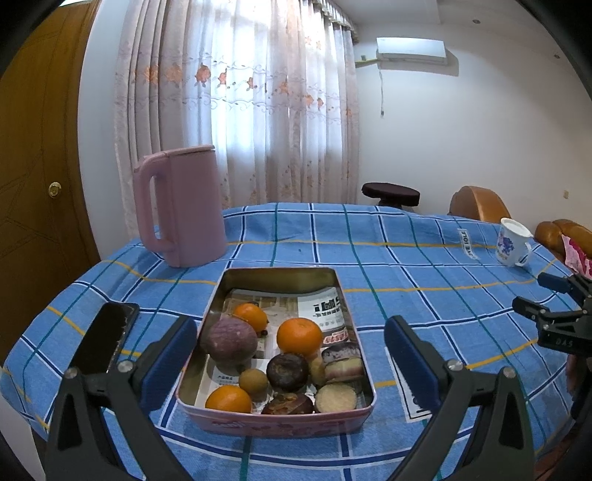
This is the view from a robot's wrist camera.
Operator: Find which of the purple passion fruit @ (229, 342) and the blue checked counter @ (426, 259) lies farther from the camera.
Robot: the blue checked counter
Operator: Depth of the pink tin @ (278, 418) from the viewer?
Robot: 120 mm
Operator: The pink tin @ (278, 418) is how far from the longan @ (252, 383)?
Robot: 53 mm
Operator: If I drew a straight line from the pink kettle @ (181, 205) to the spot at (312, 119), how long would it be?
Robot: 1654 mm
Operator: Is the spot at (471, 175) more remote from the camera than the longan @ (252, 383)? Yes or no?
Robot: yes
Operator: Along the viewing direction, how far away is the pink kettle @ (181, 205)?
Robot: 350 mm
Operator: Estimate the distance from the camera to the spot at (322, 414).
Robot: 120 mm
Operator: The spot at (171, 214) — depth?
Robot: 349 mm
